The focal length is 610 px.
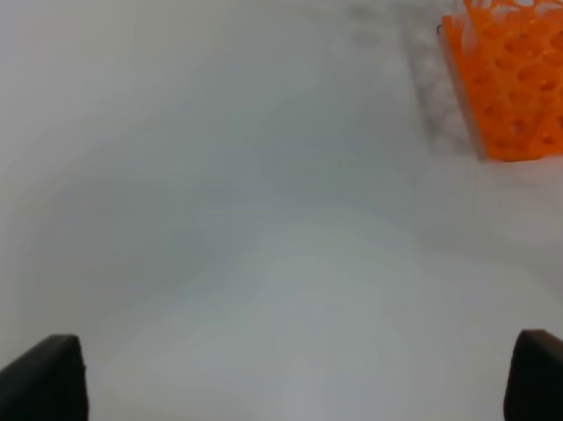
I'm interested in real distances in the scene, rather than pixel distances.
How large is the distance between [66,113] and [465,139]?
1.140 feet

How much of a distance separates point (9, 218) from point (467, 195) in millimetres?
357

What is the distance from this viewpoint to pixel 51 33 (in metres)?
0.619

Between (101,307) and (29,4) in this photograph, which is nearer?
(101,307)

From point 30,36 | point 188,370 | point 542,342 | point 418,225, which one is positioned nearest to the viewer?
point 542,342

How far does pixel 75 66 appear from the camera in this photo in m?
0.589

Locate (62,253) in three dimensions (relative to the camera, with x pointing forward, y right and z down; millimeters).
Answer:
(458, -162, 32)

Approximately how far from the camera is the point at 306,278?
44.3 centimetres

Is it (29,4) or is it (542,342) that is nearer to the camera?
(542,342)

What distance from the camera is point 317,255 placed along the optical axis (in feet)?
1.494

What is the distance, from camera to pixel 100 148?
1.717 feet

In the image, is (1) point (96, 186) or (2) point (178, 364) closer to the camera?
(2) point (178, 364)

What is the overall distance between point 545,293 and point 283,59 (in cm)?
31.7

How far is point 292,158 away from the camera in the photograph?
515 mm

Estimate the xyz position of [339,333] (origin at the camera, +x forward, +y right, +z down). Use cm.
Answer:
(41.6, 4.0, 8.3)

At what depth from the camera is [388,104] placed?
0.554 metres

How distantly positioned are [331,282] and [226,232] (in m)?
0.090

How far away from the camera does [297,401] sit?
0.387 metres

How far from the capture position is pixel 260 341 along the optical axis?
0.412 metres

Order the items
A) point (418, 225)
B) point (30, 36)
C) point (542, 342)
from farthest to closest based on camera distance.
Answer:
point (30, 36), point (418, 225), point (542, 342)

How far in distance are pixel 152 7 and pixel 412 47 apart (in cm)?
26.7

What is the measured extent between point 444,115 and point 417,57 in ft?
0.264

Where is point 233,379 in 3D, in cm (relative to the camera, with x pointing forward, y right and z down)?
(39.6, -3.1, 10.9)
